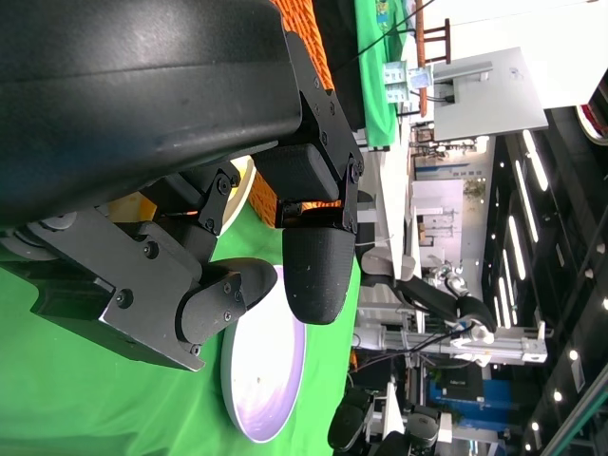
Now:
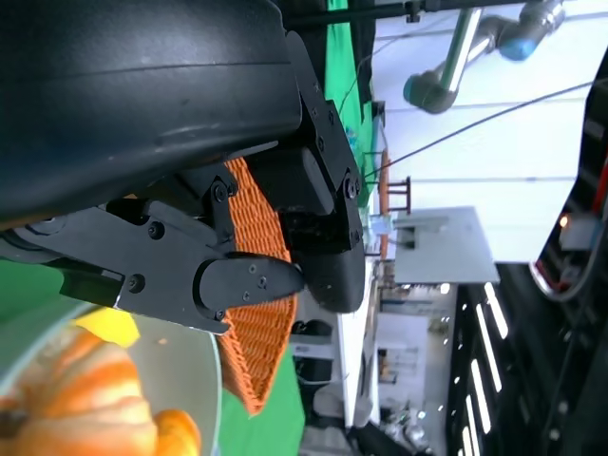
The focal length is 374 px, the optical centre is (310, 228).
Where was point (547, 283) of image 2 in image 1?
[596, 127]
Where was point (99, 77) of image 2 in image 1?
on the gripper
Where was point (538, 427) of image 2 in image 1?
[574, 269]
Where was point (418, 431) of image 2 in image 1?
[459, 281]
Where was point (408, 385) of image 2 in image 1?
[445, 246]
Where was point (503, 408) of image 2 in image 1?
[539, 258]
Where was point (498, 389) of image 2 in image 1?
[535, 240]
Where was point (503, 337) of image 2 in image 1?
[543, 189]
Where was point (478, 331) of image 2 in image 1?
[516, 186]
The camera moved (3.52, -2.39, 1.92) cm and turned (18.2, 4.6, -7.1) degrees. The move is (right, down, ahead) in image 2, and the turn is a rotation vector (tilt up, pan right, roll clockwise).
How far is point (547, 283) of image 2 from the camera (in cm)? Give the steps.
Same point in image 1: (596, 127)
Lens distortion: small
Without the rotation = (596, 127) rotated by (-18.2, -4.6, 7.1) degrees = (549, 282)
Shift in x = 549 − 547 = 2 px, too small to triangulate
Depth by eye ≈ 489.1 cm
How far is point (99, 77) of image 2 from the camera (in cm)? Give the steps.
Same point in image 1: it moves with the camera, so can't triangulate
Depth by eye ≈ 5.4 cm
